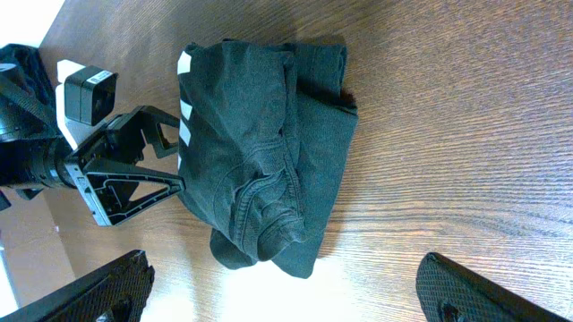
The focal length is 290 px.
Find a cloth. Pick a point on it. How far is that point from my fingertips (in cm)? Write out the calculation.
Where the fingertips would meet: at (283, 266), depth ≈ 9.5 cm
Cloth: at (269, 121), depth ≈ 22.5 cm
Ahead = object depth − fingertip depth = 22.5 − 9.5 = 13.0 cm
Right of the fingertips ≈ -1.1 cm
Down from the fingertips ≈ -6.5 cm
Straight-line distance = √(ahead² + right² + down²) = √(13.0² + (-1.1)² + (-6.5)²) = 14.6 cm
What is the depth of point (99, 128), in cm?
29.4
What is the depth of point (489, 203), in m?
0.196
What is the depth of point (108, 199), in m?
0.258
